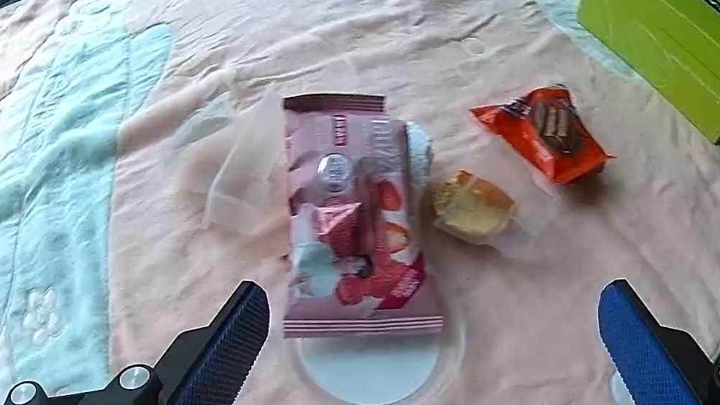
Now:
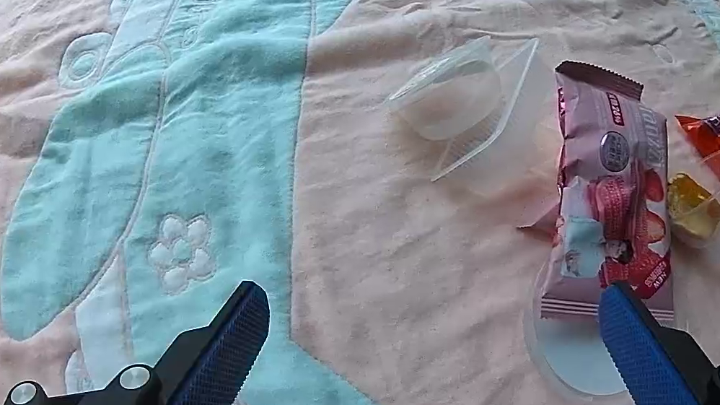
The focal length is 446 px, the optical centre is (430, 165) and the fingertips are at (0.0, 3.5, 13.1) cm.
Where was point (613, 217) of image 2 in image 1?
[340, 236]
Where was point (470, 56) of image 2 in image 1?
[203, 118]
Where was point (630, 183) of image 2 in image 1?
[355, 200]
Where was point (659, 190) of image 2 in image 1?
[396, 199]
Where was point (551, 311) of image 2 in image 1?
[295, 331]
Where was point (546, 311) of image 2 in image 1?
[290, 332]
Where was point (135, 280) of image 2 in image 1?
[16, 343]
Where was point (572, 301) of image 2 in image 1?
[313, 320]
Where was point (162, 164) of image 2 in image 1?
[25, 251]
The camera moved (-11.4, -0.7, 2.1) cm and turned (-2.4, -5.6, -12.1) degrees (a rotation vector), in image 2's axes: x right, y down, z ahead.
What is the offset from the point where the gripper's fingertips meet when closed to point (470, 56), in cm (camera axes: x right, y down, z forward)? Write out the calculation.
Same point in image 1: (203, 118)
Lens distortion: too large to triangulate
Depth by eye ≈ 21.6 cm
Right of the camera = (x - centre x) * depth / focal length = (470 - 430) * 21.6 / 446 = 1.9 cm
Down from the camera = (y - centre y) * depth / focal length = (56 - 165) * 21.6 / 446 = -5.3 cm
From the fingertips = (right, down, depth) - fingertips = (1.9, -5.3, 21.6) - (0.0, 3.5, 13.1) = (1.9, -8.8, 8.5) cm
Is that point where the fingertips would close? no
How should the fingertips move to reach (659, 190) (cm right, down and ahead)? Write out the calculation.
Same point in image 1: (396, 199)
Lens distortion: too large to triangulate
Depth by eye ≈ 20.5 cm
Right of the camera ≈ 11.7 cm
Down from the camera ≈ 1.3 cm
From the fingertips = (right, down, depth) - fingertips = (11.7, 1.3, 20.5) - (0.0, 3.5, 13.1) = (11.7, -2.2, 7.4) cm
Is that point where the fingertips would close? no
